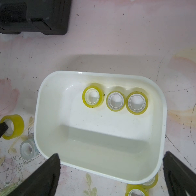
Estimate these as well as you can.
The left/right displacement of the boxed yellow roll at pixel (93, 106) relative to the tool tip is 4.0 centimetres to the left.
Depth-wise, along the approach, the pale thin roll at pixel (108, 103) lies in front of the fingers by 15.2 centimetres.
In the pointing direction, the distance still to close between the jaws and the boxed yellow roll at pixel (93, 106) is 14.8 centimetres.
